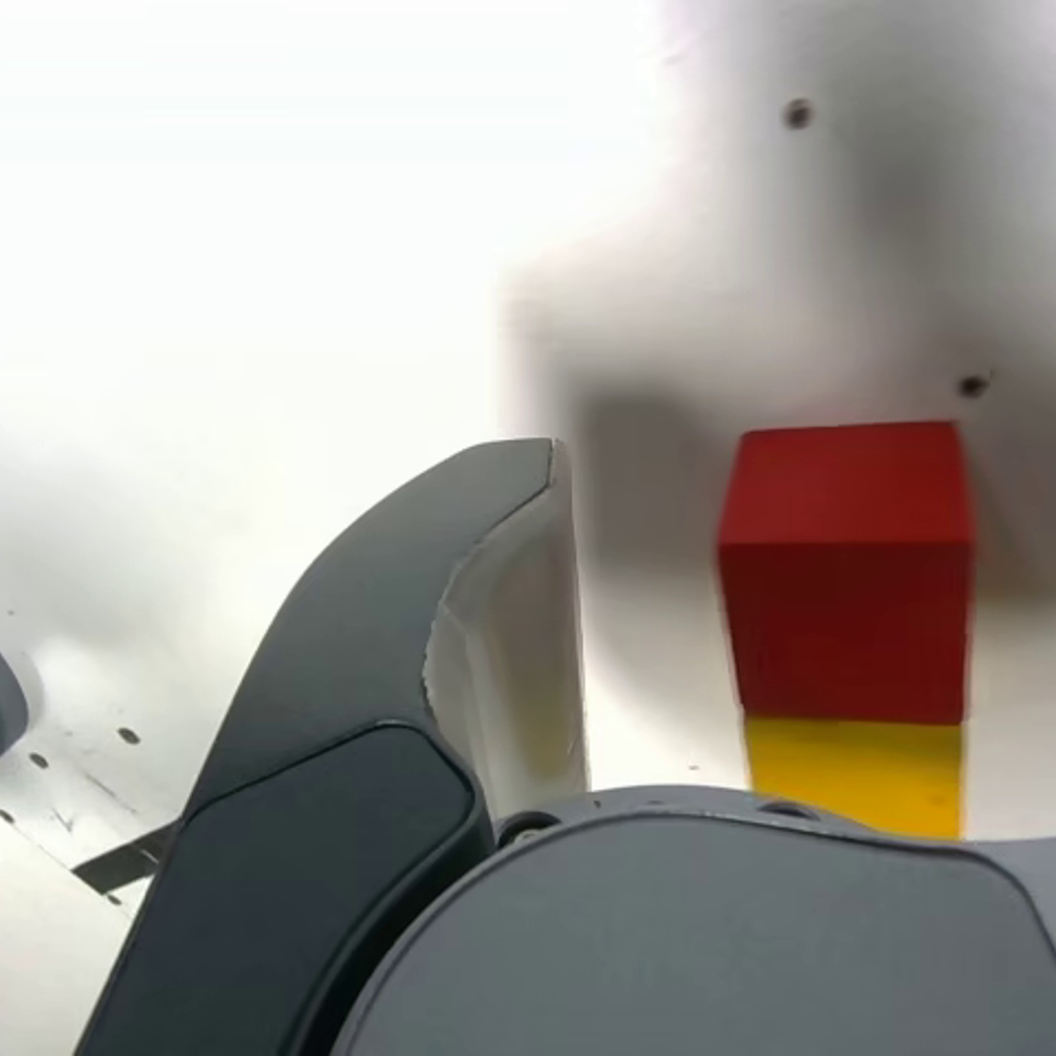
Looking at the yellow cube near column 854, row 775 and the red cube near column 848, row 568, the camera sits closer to the red cube.
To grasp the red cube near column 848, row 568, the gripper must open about 4 centimeters.
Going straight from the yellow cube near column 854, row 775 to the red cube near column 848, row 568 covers 5 centimeters.
